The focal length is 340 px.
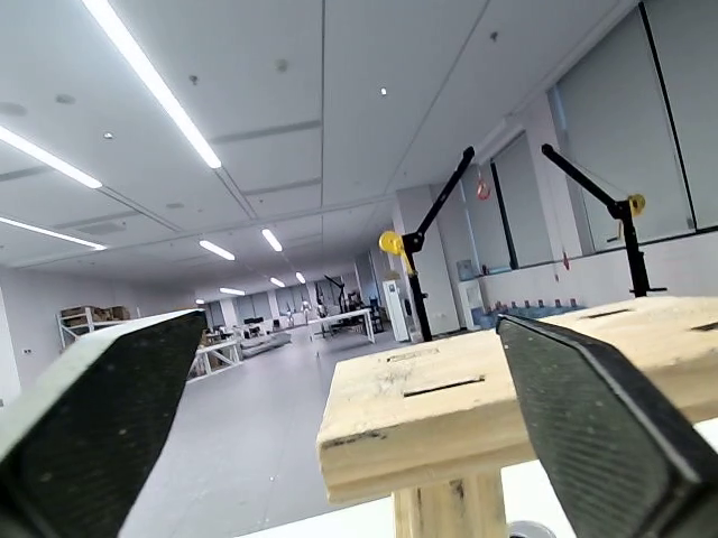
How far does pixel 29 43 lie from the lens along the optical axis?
1645 millimetres

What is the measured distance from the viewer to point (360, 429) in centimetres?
12.8

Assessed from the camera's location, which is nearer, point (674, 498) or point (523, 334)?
point (674, 498)

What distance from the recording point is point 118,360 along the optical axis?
0.205 feet

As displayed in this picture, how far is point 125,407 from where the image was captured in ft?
0.210

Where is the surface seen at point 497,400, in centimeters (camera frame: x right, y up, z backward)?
(4.9, -3.8, -12.1)

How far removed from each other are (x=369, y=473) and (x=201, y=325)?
8.6cm

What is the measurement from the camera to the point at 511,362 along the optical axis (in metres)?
0.087

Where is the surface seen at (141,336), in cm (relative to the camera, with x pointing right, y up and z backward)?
(-4.3, -0.9, -6.8)

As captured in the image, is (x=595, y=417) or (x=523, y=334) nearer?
(x=595, y=417)

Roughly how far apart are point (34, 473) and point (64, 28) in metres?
2.511

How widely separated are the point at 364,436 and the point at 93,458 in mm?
89

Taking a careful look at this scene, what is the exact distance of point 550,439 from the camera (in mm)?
68

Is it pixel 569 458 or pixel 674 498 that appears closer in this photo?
pixel 674 498

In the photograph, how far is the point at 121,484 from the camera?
0.062 metres

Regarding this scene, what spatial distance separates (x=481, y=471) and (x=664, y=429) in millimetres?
84

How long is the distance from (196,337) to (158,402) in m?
0.018

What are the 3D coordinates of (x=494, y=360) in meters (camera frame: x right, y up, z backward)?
(0.070, -0.035, -0.177)

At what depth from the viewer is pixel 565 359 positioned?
64mm

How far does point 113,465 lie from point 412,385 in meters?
0.111

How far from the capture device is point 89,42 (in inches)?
68.90
